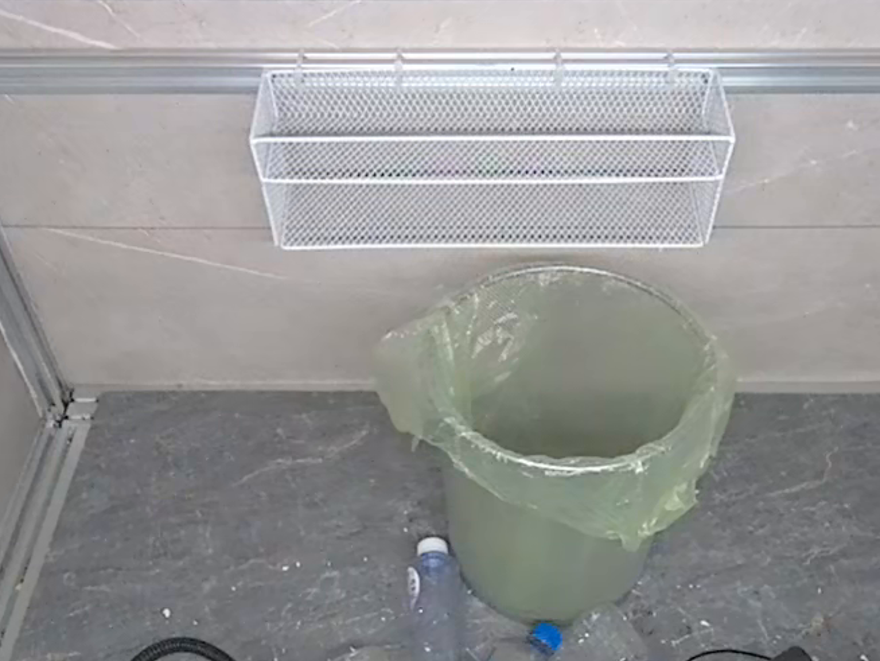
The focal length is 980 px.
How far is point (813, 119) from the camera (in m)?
0.987
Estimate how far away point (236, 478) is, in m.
1.150
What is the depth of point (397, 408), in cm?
92.1
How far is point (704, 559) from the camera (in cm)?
107.6
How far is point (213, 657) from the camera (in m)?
0.672
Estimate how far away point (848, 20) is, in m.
0.910
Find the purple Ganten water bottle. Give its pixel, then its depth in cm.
(436, 595), 102.8 cm
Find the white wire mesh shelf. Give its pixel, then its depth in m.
(483, 171), 0.953 m
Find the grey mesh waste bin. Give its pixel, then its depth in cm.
(537, 563), 97.1 cm
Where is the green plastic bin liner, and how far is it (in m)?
(568, 384), 1.015 m
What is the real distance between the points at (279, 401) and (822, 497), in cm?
66.3
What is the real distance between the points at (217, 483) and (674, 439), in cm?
58.0
